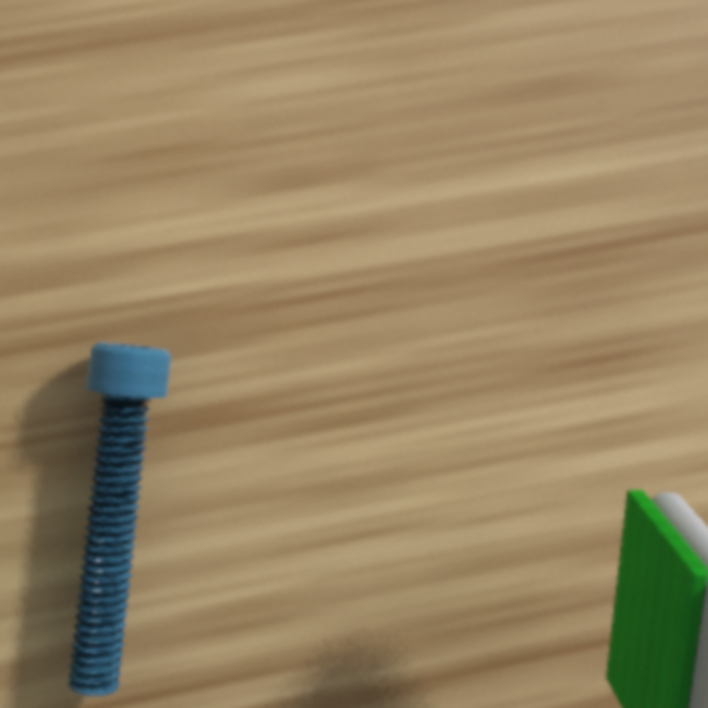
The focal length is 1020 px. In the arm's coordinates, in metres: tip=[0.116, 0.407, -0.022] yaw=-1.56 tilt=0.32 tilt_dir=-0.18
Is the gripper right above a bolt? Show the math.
Bolt: pixel (112, 508)
Spot straight below the gripper: (222, 556)
Offset right in the picture ~ -0.012 m
Offset up in the picture ~ 0.008 m
Picture right, in the arm's axes = (cos(yaw), sin(yaw)) = (cos(-1.56), sin(-1.56)) = (0.011, -1.000)
Picture up, in the arm's axes = (-sin(yaw), cos(yaw)) = (1.000, 0.011)
Move = offset right * picture right + offset up * picture up = -0.012 * (0.011, -1.000) + 0.008 * (1.000, 0.011) = (0.008, 0.012) m
Goal = tip + move = (0.116, 0.407) + (0.008, 0.012) = (0.124, 0.419) m
Distance to move = sqrt(0.008**2 + 0.012**2) = 0.014 m
Lined up (within 0.02 m)? 0.014 < 0.02, so yes
